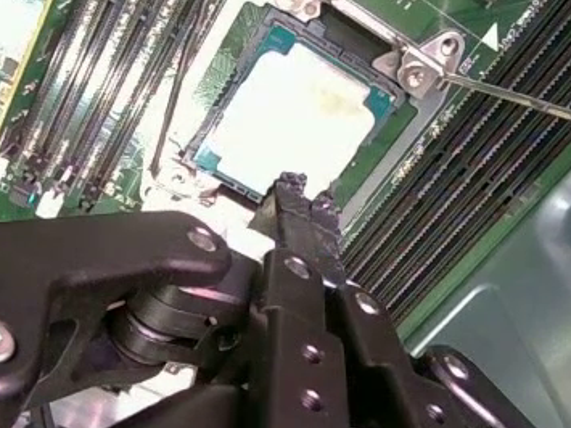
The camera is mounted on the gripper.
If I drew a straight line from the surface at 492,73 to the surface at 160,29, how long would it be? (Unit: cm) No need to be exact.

roughly 11 centimeters

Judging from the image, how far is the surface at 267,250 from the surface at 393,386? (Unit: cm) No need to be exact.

Around 5 centimeters, point to point.

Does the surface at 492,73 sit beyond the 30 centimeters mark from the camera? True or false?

False

